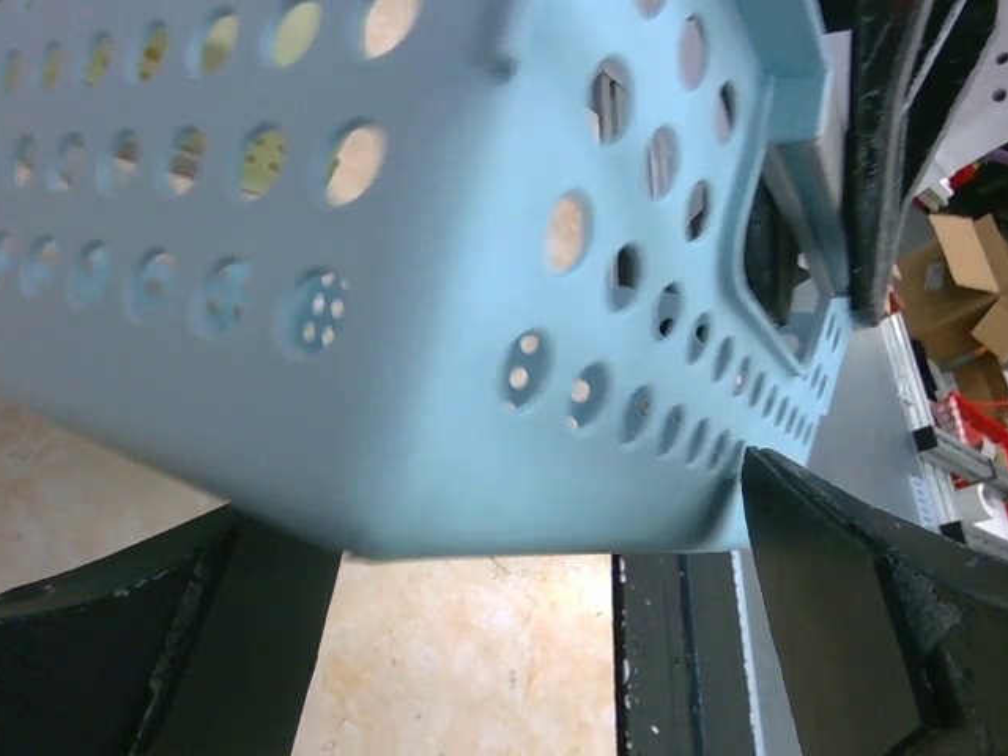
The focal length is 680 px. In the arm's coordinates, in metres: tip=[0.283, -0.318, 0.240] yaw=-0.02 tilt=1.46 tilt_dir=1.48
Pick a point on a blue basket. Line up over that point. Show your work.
Blue basket: pixel (419, 334)
Where the gripper would land: (545, 466)
Gap right in the image ≈ -0.057 m
Gap up in the image ≈ -0.025 m, ignoring height (the point only appears above the landing spot because of the viewpoint)
Image right, in the arm's axes = (cos(yaw), sin(yaw)) = (cos(-0.02), sin(-0.02)) = (1.000, -0.020)
Image up, in the arm's axes = (-sin(yaw), cos(yaw)) = (0.020, 1.000)
Move = gap right · image right + gap up · image up = -0.057 · (1.000, -0.020) + (-0.025) · (0.020, 1.000) = (-0.058, -0.024) m
Goal = tip + move = (0.283, -0.318) + (-0.058, -0.024) = (0.225, -0.342) m
Distance to move = √((-0.058)² + (-0.024)²) = 0.063 m
Already lined up (within 0.02 m)? 0.063 ≥ 0.02, so no
